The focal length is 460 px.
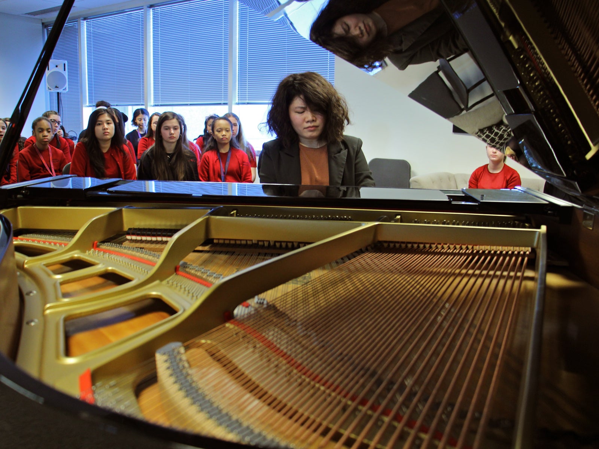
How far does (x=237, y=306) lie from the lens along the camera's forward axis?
1146 millimetres

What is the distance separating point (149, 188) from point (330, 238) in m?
1.09

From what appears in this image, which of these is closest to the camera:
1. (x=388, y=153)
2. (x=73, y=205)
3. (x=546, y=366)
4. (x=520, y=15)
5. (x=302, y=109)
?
(x=546, y=366)

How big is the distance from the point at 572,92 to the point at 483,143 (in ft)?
18.2

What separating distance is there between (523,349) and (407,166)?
5.55 m

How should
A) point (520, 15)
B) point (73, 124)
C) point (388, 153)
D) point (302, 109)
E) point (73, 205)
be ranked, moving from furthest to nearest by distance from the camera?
point (73, 124) > point (388, 153) > point (302, 109) > point (73, 205) > point (520, 15)

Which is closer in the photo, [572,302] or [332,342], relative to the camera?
[332,342]

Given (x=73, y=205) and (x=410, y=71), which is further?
(x=73, y=205)

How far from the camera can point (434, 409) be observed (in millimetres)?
797

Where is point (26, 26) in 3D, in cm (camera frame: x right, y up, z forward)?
(-630, 456, 1054)

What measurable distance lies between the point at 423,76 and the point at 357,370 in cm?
116

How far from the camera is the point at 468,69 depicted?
4.72 ft

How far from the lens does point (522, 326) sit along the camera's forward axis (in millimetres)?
1102

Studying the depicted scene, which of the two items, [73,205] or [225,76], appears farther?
[225,76]

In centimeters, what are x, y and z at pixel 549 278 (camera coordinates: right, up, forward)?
(78, -17, 142)

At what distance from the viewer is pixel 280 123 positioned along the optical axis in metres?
2.81

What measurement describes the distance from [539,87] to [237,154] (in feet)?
11.9

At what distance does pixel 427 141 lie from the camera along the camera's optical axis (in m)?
6.33

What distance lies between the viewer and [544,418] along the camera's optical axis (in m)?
0.79

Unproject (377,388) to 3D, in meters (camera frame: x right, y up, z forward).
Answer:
(0.15, -0.31, 0.85)

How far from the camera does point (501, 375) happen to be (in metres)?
0.90

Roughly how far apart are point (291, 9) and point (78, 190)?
121 centimetres

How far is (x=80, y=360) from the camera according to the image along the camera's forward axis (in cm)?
81
